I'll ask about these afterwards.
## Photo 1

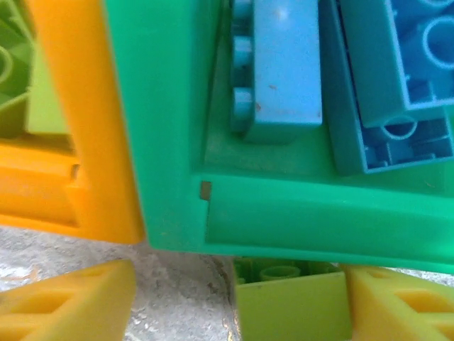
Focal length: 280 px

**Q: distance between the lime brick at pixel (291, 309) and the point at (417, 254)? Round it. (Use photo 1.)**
~4 cm.

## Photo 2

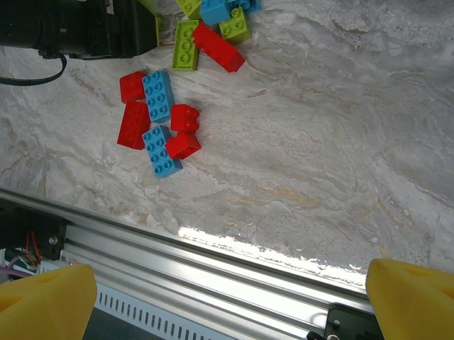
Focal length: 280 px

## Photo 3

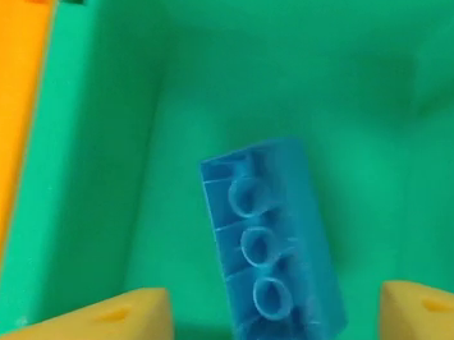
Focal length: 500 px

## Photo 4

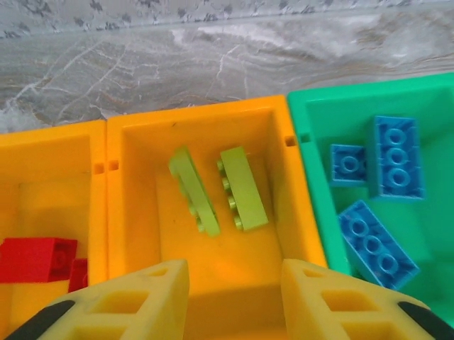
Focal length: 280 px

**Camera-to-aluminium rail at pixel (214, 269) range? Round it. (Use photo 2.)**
~35 cm.

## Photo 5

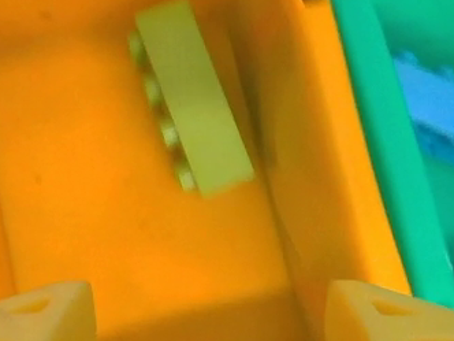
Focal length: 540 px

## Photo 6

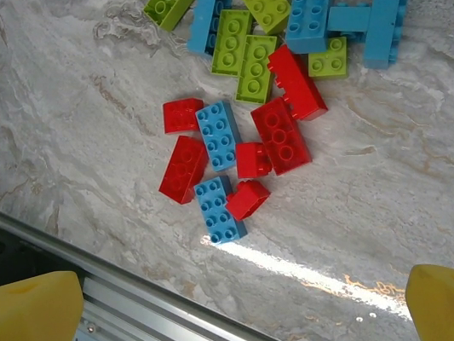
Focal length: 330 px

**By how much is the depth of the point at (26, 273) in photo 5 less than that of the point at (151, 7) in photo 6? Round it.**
16 cm.

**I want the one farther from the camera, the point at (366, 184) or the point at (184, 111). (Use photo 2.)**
The point at (184, 111).

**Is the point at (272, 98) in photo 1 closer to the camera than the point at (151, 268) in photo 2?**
Yes.

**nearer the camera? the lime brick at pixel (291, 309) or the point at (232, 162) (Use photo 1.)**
The lime brick at pixel (291, 309).

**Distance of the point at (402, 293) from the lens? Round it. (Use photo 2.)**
~8 cm.

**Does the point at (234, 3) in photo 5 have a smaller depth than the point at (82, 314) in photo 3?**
No.

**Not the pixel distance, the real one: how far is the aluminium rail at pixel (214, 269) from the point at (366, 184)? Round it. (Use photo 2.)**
~21 cm.

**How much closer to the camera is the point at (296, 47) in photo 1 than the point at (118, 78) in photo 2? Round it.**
34 cm.

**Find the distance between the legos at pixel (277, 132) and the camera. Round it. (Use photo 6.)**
~30 cm.

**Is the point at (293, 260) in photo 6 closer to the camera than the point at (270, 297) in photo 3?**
No.

